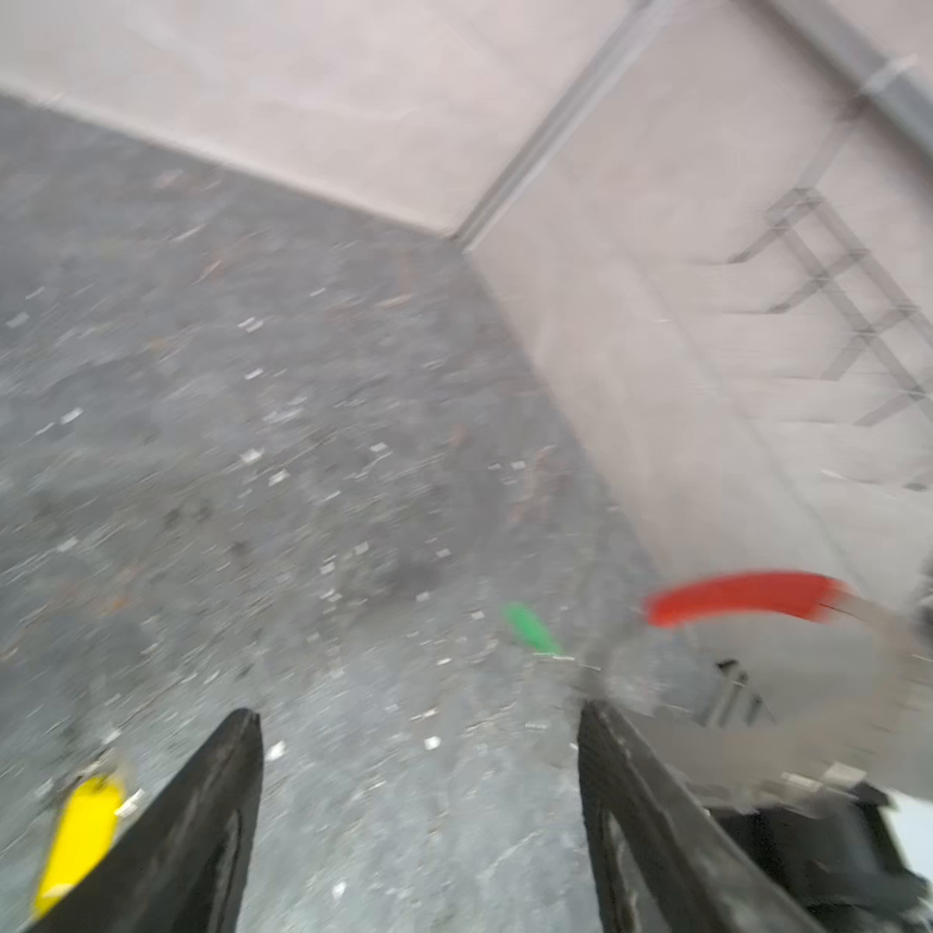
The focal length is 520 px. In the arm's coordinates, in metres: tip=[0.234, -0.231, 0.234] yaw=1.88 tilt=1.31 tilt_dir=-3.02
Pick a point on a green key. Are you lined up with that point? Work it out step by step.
Green key: at (530, 627)
Where the gripper would land if it went straight down: (108, 897)
Offset right in the image ≈ 0.286 m
Offset up in the image ≈ 0.196 m
Image right, in the arm's axes = (cos(yaw), sin(yaw)) = (cos(1.88), sin(1.88)) = (-0.304, 0.953)
Image up, in the arm's axes = (-sin(yaw), cos(yaw)) = (-0.953, -0.304)
Move = offset right × image right + offset up × image up = 0.286 × (-0.304, 0.953) + 0.196 × (-0.953, -0.304) = (-0.274, 0.213) m
New position = tip + move = (0.234, -0.231) + (-0.274, 0.213) = (-0.040, -0.018) m
Length of the move = √((-0.274)² + 0.213²) = 0.347 m
Lined up (within 0.02 m)? 0.347 ≥ 0.02, so no
